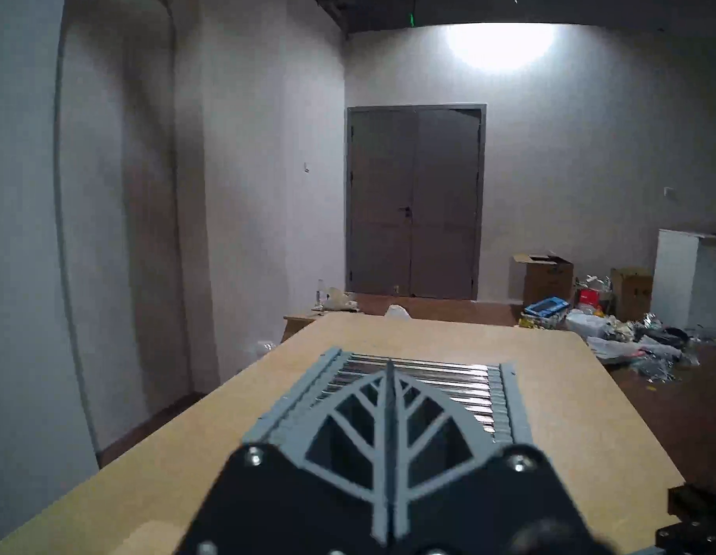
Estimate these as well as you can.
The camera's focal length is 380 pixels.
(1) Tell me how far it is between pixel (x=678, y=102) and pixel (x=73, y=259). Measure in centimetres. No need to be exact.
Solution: 506 cm
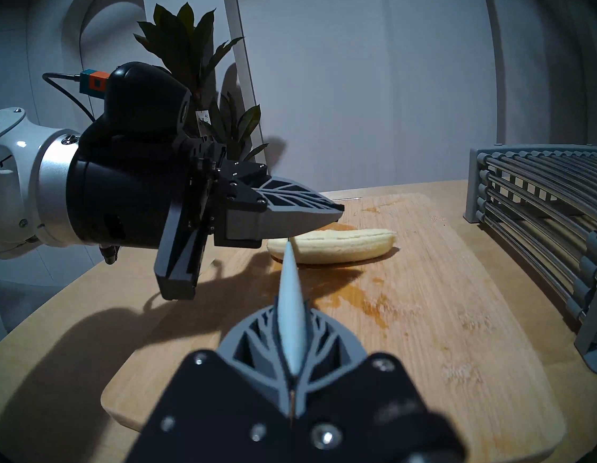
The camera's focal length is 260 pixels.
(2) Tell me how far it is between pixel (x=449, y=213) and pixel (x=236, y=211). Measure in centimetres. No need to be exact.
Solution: 31 cm
